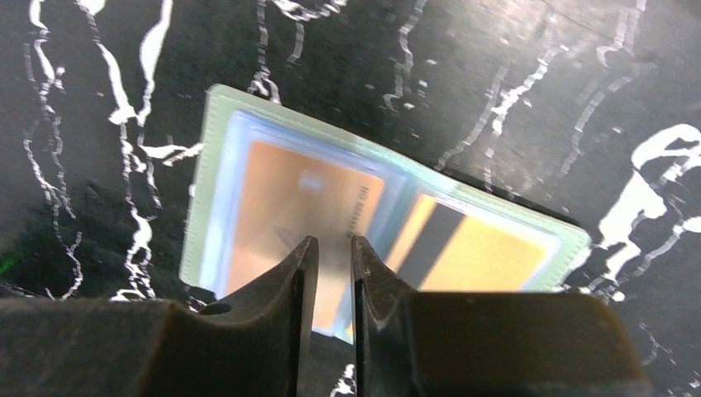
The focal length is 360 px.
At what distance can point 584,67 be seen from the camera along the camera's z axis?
4.64 inches

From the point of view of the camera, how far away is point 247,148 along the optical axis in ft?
0.472

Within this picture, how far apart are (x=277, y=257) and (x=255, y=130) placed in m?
0.059

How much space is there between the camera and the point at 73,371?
0.029 m

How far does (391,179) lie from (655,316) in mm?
133

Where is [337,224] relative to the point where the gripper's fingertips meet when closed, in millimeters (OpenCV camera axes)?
(2, -8, 3)

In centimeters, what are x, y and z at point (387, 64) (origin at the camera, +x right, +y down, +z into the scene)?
(1.3, -4.9, 12.7)

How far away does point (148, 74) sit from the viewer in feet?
0.467

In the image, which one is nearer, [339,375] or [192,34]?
[192,34]

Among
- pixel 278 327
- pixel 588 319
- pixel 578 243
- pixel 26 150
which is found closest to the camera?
pixel 588 319

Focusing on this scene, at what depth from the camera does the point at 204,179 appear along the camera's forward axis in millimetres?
157

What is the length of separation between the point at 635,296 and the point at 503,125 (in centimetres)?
9.9

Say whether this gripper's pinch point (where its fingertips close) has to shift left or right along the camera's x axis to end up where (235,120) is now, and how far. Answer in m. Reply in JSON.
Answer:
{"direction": "left", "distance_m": 0.038}

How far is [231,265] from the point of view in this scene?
0.562ft

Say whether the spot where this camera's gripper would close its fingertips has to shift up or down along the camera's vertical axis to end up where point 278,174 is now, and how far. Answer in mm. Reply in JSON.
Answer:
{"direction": "up", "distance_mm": 29}

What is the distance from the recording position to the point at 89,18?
5.37 inches

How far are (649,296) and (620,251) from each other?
28 millimetres

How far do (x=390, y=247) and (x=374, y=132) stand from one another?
0.049m

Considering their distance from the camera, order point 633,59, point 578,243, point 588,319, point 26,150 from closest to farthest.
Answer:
point 588,319 < point 633,59 < point 578,243 < point 26,150

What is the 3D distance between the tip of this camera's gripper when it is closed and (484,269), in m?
0.065

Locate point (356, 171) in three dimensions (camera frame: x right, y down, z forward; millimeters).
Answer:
(2, -12, 140)

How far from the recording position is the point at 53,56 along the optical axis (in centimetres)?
14.6

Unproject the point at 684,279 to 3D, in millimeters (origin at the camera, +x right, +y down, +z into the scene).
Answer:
(137, 32, 146)

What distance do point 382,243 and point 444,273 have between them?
0.098 feet

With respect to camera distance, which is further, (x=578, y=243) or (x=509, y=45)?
(x=578, y=243)

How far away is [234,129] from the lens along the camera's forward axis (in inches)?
5.58

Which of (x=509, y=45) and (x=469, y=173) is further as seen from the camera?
(x=469, y=173)
